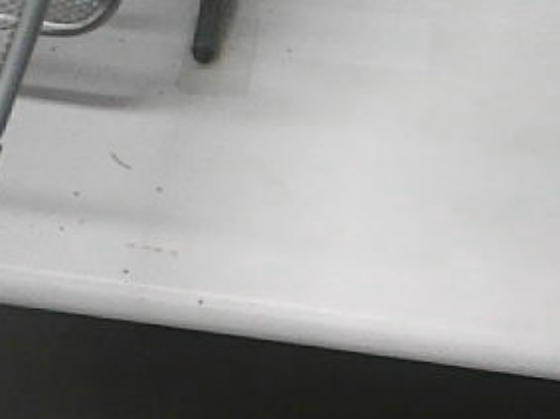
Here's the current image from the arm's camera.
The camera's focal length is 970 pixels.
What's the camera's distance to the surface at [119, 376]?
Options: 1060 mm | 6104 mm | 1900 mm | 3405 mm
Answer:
1060 mm
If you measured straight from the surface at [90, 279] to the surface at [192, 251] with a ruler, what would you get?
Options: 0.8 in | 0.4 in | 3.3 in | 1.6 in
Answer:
1.6 in
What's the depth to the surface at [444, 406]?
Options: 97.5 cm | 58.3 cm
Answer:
97.5 cm
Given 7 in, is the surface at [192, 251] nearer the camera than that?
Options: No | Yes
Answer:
No
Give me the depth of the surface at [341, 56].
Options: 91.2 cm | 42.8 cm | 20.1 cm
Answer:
42.8 cm
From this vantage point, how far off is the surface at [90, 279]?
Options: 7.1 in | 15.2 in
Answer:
15.2 in
